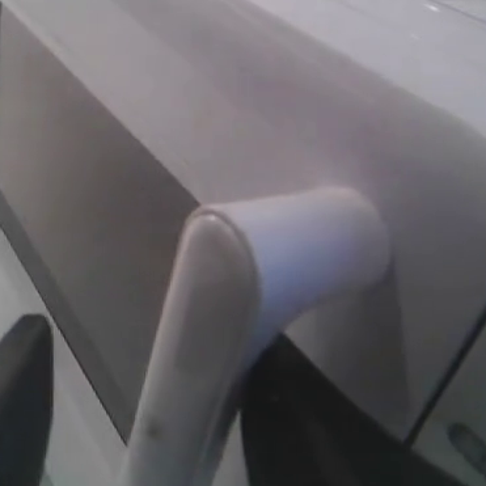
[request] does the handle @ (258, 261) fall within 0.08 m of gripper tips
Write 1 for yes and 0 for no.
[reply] 1
